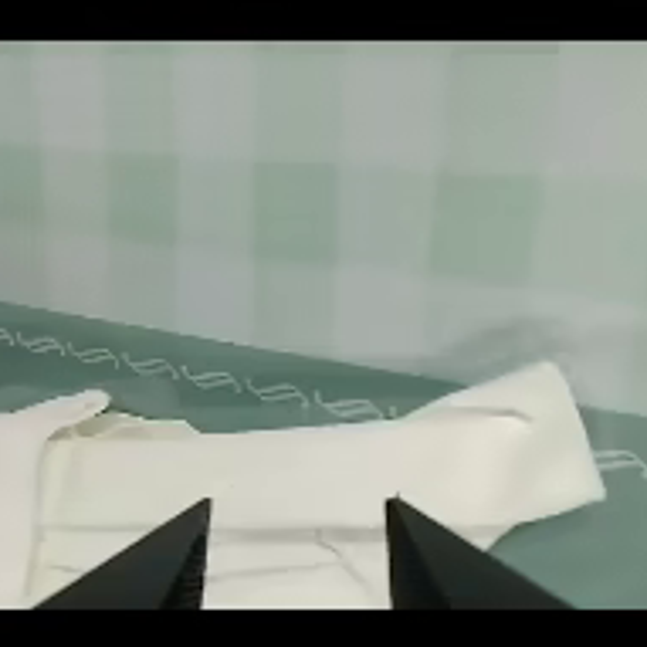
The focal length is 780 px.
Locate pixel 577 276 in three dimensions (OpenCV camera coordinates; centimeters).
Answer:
(9.3, -1.7, 29.0)

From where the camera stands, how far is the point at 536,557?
1.041 feet

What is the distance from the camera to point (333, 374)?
13.37 inches

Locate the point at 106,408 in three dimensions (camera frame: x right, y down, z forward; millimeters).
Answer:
(-111, 43, 391)

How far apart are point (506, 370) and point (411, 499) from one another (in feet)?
0.219

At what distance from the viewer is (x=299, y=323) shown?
0.342 metres

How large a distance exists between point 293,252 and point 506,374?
103mm

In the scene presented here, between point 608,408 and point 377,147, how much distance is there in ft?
0.437

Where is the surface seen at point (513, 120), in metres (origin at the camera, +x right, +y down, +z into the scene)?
(0.068, -0.073, 0.286)

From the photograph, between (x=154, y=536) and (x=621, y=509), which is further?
(x=621, y=509)

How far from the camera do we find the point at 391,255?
0.318m

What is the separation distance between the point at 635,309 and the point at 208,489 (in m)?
0.187

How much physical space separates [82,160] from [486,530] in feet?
0.815

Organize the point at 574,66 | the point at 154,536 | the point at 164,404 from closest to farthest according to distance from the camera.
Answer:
the point at 154,536 < the point at 574,66 < the point at 164,404

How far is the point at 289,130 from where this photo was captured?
0.323 metres

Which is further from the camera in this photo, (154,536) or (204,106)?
(204,106)

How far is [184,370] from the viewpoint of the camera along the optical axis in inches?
14.67

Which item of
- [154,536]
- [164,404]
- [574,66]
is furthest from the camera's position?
[164,404]

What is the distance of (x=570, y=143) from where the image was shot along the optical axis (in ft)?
0.921

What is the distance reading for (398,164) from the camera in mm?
308

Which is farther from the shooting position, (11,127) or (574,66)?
(11,127)

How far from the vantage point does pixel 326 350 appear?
0.339m

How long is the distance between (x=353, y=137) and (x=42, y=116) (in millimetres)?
161
